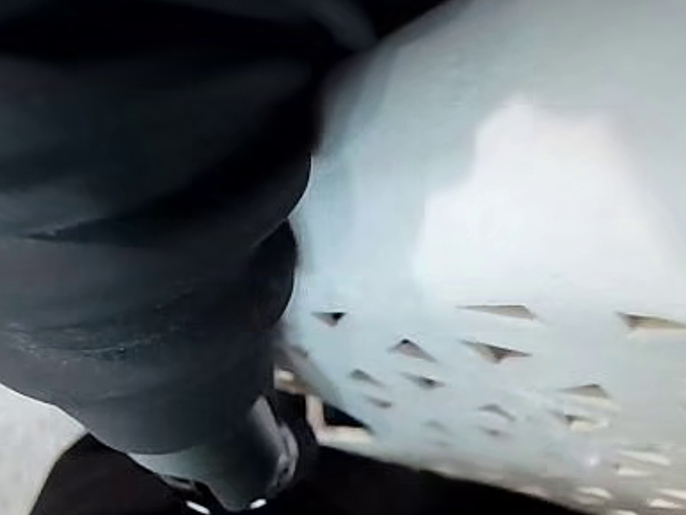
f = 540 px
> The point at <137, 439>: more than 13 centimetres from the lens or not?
No
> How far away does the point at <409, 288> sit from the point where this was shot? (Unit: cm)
~6.7 centimetres
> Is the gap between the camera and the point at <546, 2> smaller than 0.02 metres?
No
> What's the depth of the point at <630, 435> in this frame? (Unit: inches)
~2.8 inches
